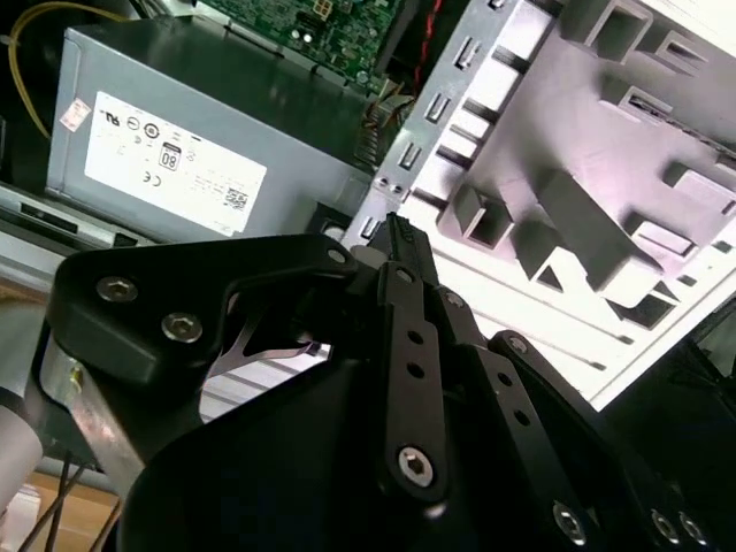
Q1. Which object, the spot at pixel (623,190) or the spot at pixel (328,52), has more distance to the camera?
A) the spot at pixel (623,190)
B) the spot at pixel (328,52)
A1. A

Q2. what is distance between the spot at pixel (125,235) and the spot at pixel (464,77)
A) 8.8 cm
B) 17.2 cm
C) 4.5 cm
D) 2.3 cm
A2. B

Q3. Determine the distance from the spot at pixel (328,52) to the spot at pixel (572,427).
A) 227.7 cm
B) 29.1 cm
C) 57.8 cm
D) 114.8 cm
A3. B

Q4. The spot at pixel (204,243) is how far from the spot at pixel (623,190)?
A) 23.0 cm
B) 36.2 cm
A4. B

Q5. Could you estimate how far the spot at pixel (464,77) is from the camera?
A) 8.4 cm
B) 17.1 cm
A5. B

